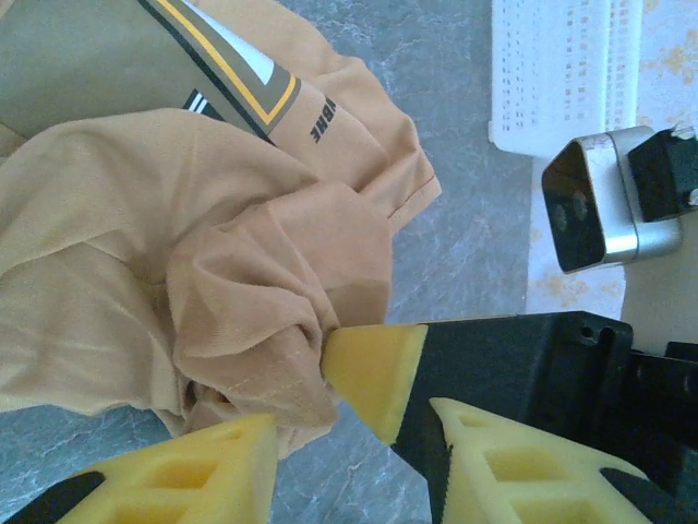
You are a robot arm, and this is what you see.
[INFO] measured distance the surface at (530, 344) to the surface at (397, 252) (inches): 7.7
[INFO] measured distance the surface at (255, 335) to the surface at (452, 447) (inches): 2.7
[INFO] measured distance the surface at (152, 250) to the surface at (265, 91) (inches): 3.0
